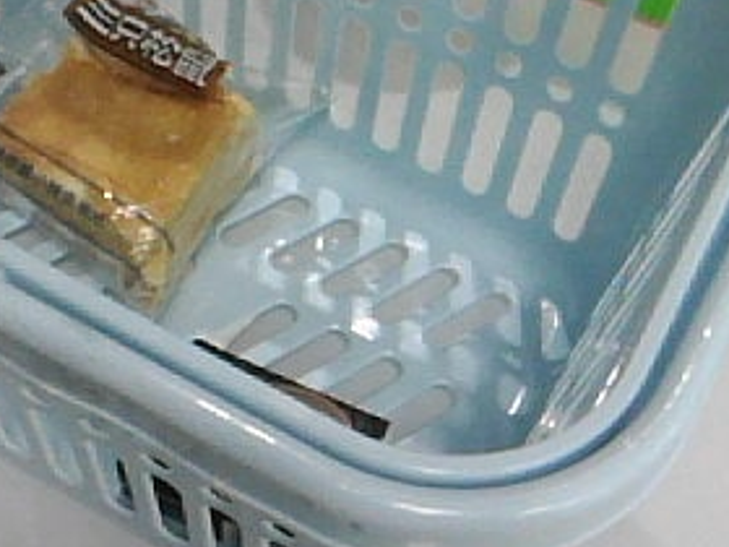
Quick one: depth of pixel (63, 246)? In cm, please.
I'd estimate 47.4 centimeters.
Between pixel (558, 467) and pixel (188, 204), what's closest to the camera?
Going with pixel (558, 467).
How far is pixel (441, 365) from me, looking through this camera? In cm, please.
I'd estimate 46.1 centimeters.
What's the distance between pixel (553, 355) and pixel (141, 227)? In cm, please.
15.5 centimeters
Kindly provide the distance between pixel (68, 196) and pixel (63, 246). In cm, please.
Looks like 4.7 centimeters.
how about pixel (141, 227), is it farther than 17 centimeters from the camera
Yep
What's the spatial distance between pixel (188, 204) and pixel (441, 365)? In cm, please.
roughly 10.7 centimeters
